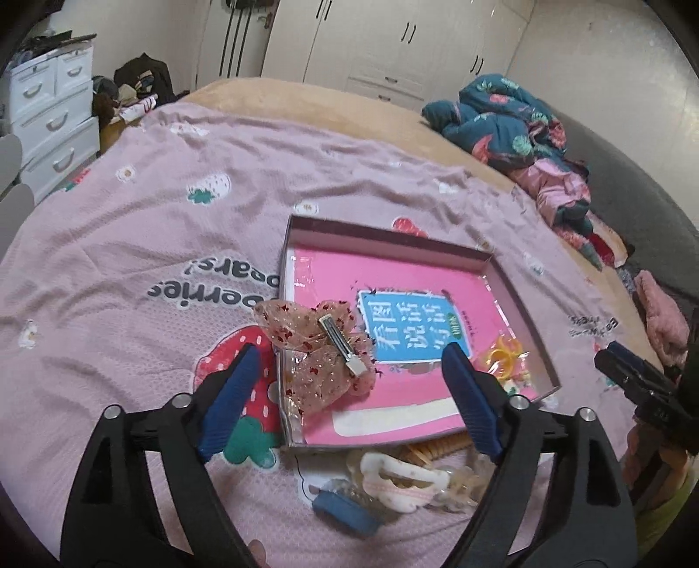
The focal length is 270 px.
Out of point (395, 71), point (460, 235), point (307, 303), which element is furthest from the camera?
point (395, 71)

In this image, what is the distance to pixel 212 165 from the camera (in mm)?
352

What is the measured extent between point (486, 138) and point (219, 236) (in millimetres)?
1234

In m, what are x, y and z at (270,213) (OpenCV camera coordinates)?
(-0.099, -0.081, 0.322)

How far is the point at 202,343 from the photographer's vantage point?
19.3 centimetres

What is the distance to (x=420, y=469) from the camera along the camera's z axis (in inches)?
5.97

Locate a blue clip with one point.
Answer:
(345, 516)

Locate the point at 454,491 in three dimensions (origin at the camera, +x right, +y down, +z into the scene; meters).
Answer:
(0.080, 0.163, 0.145)

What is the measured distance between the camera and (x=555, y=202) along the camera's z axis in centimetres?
73.6

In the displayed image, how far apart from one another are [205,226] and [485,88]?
4.982 feet

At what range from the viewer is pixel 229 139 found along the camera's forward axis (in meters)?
0.431

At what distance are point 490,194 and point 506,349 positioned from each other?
546 mm

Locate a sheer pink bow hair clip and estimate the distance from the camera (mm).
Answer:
(323,354), 175 mm

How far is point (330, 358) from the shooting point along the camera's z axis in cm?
17.6

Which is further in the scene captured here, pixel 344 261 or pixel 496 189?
pixel 496 189

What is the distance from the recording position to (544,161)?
873 millimetres

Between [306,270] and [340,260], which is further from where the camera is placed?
[340,260]

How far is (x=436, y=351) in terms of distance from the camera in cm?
26.2

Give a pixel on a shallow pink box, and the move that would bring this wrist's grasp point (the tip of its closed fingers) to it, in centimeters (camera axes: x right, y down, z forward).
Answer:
(516, 304), offset (23.2, 0.1, 19.1)

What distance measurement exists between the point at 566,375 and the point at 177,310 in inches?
19.64
